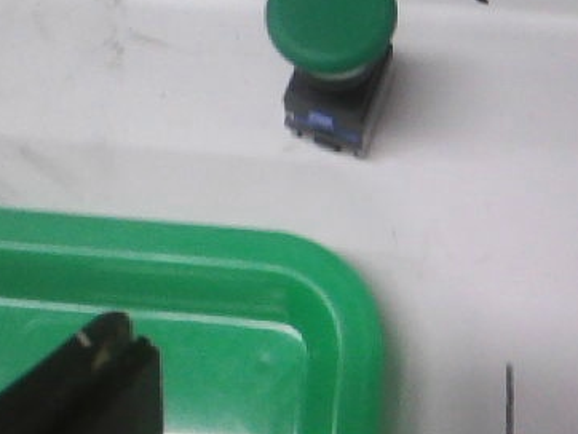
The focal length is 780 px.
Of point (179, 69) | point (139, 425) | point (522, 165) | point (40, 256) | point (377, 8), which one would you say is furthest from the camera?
point (179, 69)

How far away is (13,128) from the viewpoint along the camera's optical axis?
30.1 cm

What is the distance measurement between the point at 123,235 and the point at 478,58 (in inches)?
5.81

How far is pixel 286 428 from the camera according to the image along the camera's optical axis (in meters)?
0.27

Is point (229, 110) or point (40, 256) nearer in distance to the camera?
point (40, 256)

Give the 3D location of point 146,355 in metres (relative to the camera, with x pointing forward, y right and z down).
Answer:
(0.115, -0.020, 0.019)

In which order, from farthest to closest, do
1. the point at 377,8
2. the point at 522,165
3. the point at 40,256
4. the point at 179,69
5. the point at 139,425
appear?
the point at 179,69 → the point at 522,165 → the point at 40,256 → the point at 377,8 → the point at 139,425

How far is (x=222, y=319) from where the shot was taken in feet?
0.90

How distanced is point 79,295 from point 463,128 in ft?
0.49

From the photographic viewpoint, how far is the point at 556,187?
0.28 metres

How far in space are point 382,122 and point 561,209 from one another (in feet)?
0.24

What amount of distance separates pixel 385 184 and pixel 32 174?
0.13 m

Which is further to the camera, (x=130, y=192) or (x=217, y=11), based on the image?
(x=217, y=11)

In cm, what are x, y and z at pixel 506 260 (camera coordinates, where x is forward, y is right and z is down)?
(27.4, 7.7, 1.6)

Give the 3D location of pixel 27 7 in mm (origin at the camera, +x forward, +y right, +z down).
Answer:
(317, -102, -83)

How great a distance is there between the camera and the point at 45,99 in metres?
0.30

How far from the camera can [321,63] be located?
0.22 metres

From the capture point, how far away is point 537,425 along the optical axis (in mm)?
259

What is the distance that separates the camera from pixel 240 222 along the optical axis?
0.930 ft

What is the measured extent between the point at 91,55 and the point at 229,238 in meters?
0.11

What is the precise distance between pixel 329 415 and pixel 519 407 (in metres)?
0.07

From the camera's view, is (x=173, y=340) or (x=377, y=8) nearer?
(x=377, y=8)

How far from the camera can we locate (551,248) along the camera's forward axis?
27.4 centimetres
